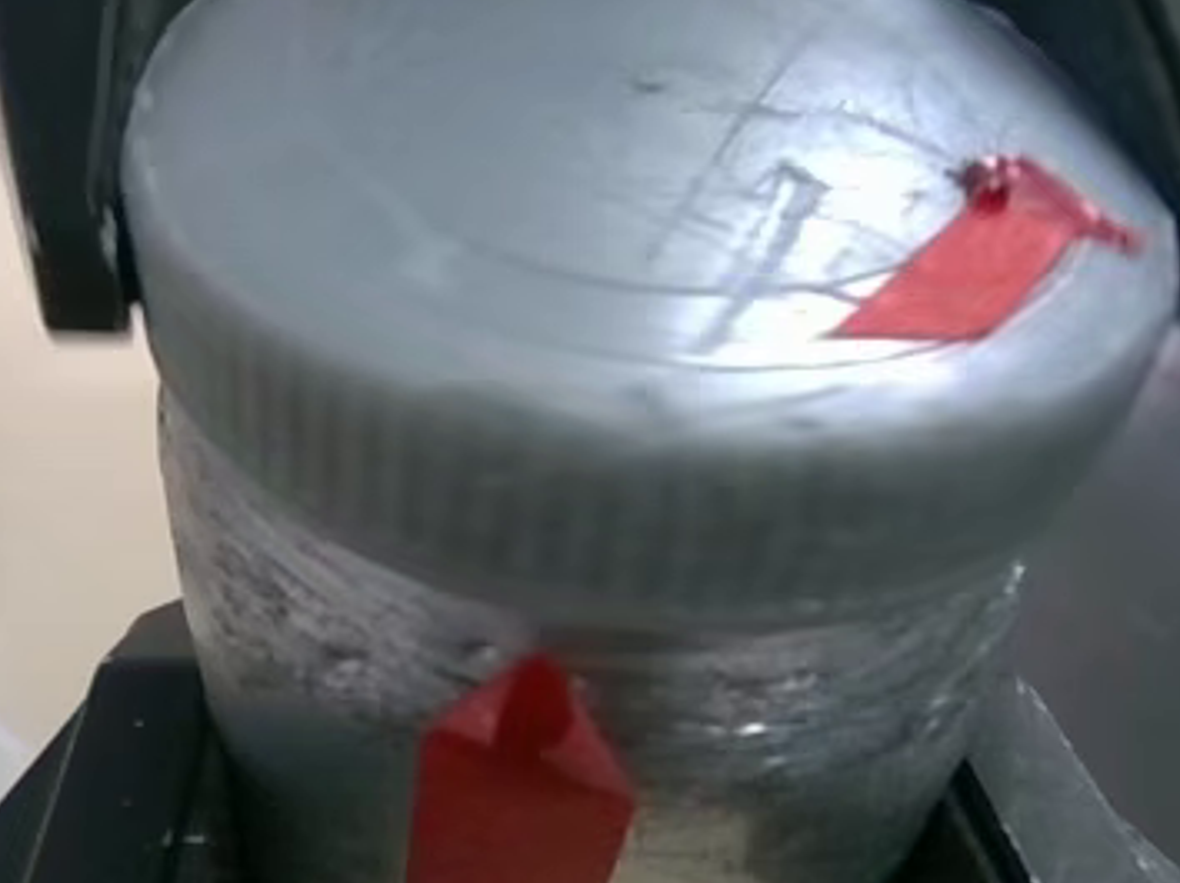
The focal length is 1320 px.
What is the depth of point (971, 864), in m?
0.07
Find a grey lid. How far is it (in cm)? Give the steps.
Position in the image: (518, 188)
Opposite edges: (131, 233), (1173, 283)
Span in pixels = sqrt((1173 - 131)**2 + (283 - 233)**2) = 1043 px
Actual span ~ 4.6 cm
Depth = focal length * actual span / span in pixels = 1320 * 4.6 / 1043 = 5.8 cm
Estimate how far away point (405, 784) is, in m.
0.06
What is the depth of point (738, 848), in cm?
6.2
